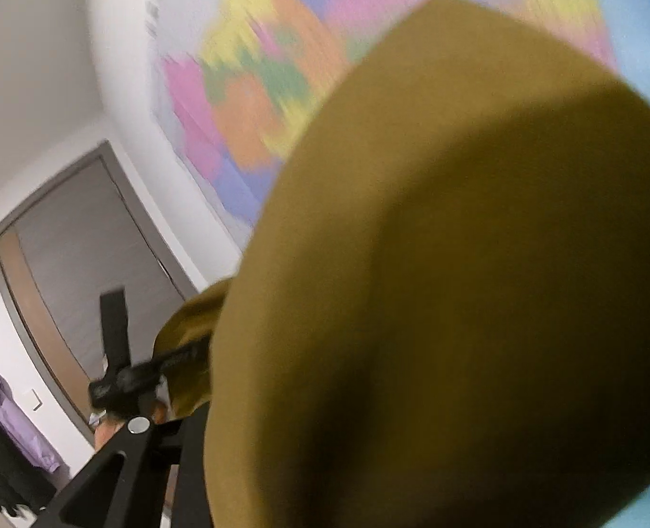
How far is the spot at (x=228, y=106) away from the grey-brown door at (x=70, y=262)? I need it in cm. Return JSON.
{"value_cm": 130.6}
What's the depth to the grey-brown door at (x=70, y=262)? I need it in cm. Return JSON.
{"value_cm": 107.9}
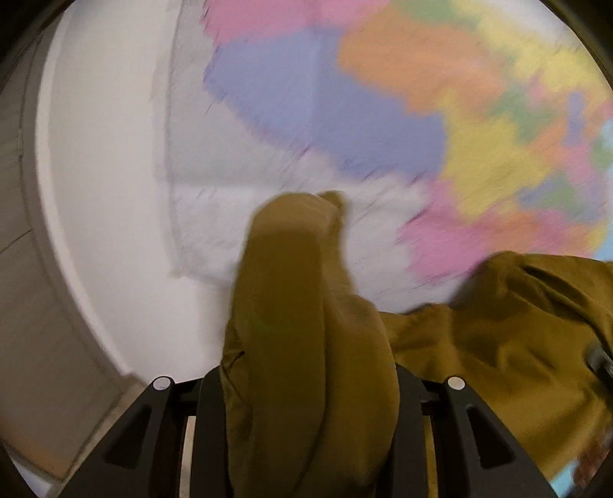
How far is the large coloured wall map at (x=422, y=96) away from the spot at (x=153, y=217)? I need it in cm. Return JSON.
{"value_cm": 47.7}
What's the depth to the large coloured wall map at (x=422, y=96)? I need it in cm. Return JSON.
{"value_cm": 19.1}
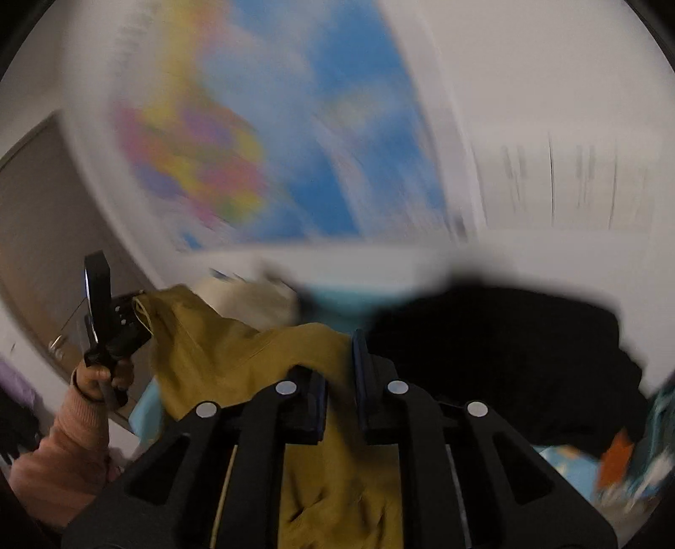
How far is the spot at (x=141, y=195) away from the spot at (x=378, y=269)? I need it in cm. Return JSON.
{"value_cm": 76.7}
What's the depth to the spot at (x=424, y=211)? I need it in cm. Return JSON.
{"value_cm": 29.0}
